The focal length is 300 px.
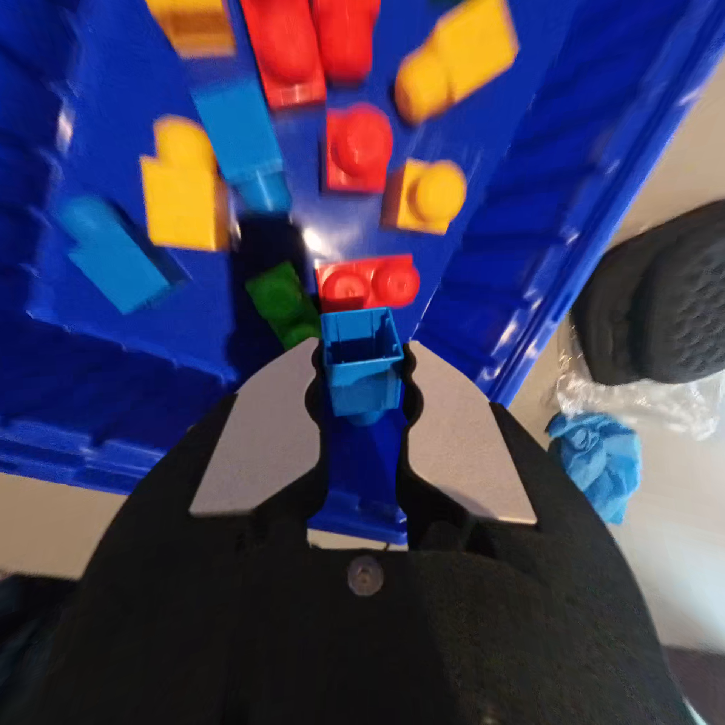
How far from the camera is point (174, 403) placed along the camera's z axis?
174 millimetres

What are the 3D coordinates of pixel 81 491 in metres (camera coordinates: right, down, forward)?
(-0.215, 0.098, 0.232)

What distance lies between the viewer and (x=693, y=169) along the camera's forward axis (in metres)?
0.24

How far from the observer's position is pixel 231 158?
0.15m

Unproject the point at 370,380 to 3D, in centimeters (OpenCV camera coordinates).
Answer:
(0.3, 0.8, 12.8)

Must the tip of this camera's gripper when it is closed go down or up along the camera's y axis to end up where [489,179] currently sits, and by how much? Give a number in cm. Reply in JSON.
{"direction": "up", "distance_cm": 11.9}

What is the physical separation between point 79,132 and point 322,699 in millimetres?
255

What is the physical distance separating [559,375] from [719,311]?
0.383 feet

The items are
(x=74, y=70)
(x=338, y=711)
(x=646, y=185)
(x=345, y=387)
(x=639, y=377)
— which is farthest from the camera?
(x=639, y=377)

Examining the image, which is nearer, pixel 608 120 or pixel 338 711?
pixel 338 711

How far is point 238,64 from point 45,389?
0.20 metres

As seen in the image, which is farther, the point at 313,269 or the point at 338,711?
the point at 313,269

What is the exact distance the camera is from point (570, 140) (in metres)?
0.15

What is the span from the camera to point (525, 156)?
18.6 cm

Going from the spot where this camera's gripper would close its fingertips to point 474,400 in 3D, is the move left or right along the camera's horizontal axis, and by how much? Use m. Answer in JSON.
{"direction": "right", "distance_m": 0.035}

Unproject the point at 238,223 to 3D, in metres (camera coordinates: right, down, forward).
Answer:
(-0.078, -0.087, 0.191)

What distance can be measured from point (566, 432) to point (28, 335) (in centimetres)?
40.9

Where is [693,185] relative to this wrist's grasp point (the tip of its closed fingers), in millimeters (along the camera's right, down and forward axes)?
(264, -133, 98)

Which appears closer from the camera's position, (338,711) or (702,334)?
(338,711)

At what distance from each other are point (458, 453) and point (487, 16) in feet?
0.71

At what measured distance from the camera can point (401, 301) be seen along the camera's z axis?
188mm

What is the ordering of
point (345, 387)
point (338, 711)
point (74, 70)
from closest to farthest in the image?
point (338, 711)
point (345, 387)
point (74, 70)

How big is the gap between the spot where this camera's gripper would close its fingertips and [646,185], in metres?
0.27

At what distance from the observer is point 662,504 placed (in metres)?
0.37

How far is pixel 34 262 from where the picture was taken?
6.97 inches

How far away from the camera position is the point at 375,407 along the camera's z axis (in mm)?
142

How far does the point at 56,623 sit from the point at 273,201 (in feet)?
1.61
